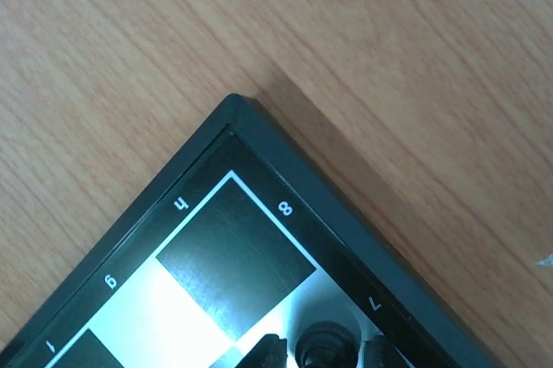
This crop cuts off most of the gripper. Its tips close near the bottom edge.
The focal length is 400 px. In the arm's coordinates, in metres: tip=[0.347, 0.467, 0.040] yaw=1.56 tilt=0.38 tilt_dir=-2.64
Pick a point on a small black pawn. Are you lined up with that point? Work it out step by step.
Small black pawn: pixel (327, 348)
Where the gripper would land: (328, 357)
Gap right in the picture ~ 0.000 m
Gap up in the picture ~ 0.002 m
Picture right, in the arm's axes = (cos(yaw), sin(yaw)) = (cos(1.56), sin(1.56)) = (0.011, 1.000)
Picture up, in the arm's axes = (-sin(yaw), cos(yaw)) = (-1.000, 0.011)
Move = gap right * picture right + gap up * picture up = 0.000 * (0.011, 1.000) + 0.002 * (-1.000, 0.011) = (-0.002, 0.000) m
Goal = tip + move = (0.347, 0.467) + (-0.002, 0.000) = (0.345, 0.467) m
Length of the move = sqrt((-0.002)**2 + 0.000**2) = 0.002 m
Lined up (within 0.02 m)? 0.002 < 0.02, so yes
